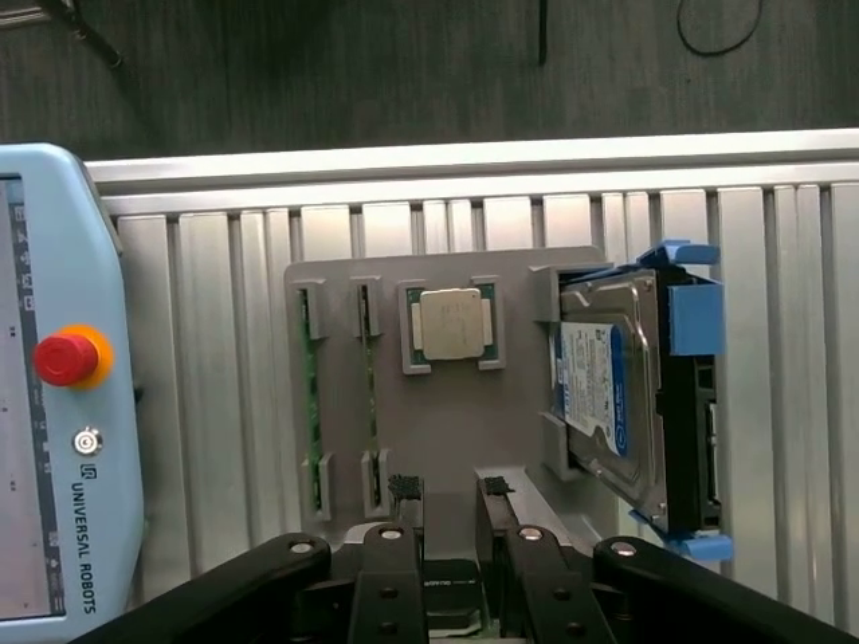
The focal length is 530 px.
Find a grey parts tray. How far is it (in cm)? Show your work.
Position in the image: (448, 416)
Opposite edges: (443, 255), (461, 550)
Span in the image = sqrt((461 - 443)**2 + (550 - 255)**2) = 296 px
True span ~ 19.3 cm
Distance from the camera = focal length * true span / span in the image = 530 * 19.3 / 296 = 34.6 cm
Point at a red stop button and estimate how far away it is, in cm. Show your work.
Position in the image: (67, 356)
Opposite edges: (66, 333), (66, 385)
Span in the image = 385 - 333 = 52 px
True span ~ 2.9 cm
Distance from the camera = focal length * true span / span in the image = 530 * 2.9 / 52 = 29.6 cm
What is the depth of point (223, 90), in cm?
117.4
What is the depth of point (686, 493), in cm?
19.8
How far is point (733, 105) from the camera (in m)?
1.23
